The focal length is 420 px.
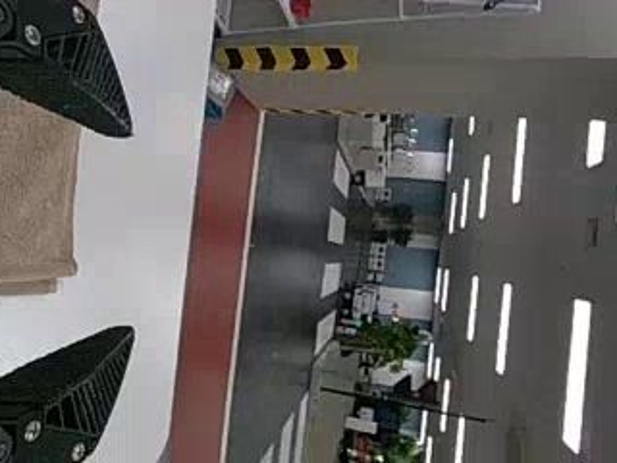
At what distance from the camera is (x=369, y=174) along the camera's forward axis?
947.4cm

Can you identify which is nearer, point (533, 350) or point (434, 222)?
point (533, 350)

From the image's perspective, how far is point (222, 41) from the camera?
7.517 feet

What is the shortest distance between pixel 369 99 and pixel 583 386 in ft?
9.622

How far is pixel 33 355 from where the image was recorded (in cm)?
33.7

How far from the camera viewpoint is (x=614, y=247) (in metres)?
3.257

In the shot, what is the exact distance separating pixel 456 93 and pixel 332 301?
230.99 inches

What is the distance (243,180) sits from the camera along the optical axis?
303.5 centimetres

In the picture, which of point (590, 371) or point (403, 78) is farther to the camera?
point (590, 371)

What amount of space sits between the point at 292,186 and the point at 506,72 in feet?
8.316

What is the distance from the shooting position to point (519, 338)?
17.590 ft

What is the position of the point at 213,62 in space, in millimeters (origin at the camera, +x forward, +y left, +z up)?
(2106, 488, 860)

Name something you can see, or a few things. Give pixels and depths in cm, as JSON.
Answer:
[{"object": "towel", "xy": [14, 182], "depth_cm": 29.1}]

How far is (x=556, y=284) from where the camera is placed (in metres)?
4.347

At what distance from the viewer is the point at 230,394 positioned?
315.3 centimetres

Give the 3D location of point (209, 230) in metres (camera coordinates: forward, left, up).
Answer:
(2.578, 0.618, 0.007)

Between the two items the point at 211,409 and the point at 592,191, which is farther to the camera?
the point at 592,191

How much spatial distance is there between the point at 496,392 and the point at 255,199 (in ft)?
15.964
